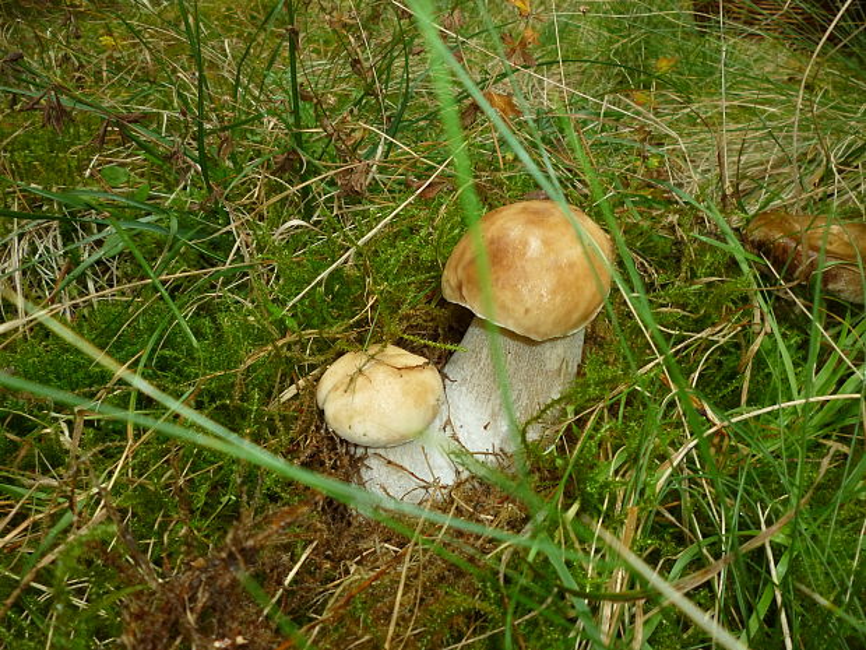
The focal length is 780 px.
nearest pick (the spot at pixel (840, 190), the mushroom cap at (534, 270))	The mushroom cap at (534, 270).
range to the mushroom at (525, 313)	0.33 m.
nearer item, the spot at pixel (658, 213) vs the spot at pixel (199, 491)	The spot at pixel (199, 491).
point-to-point distance the mushroom at (525, 313)–the mushroom cap at (534, 270)	0.02 m.
depth at the spot at pixel (338, 449)	0.37 m.
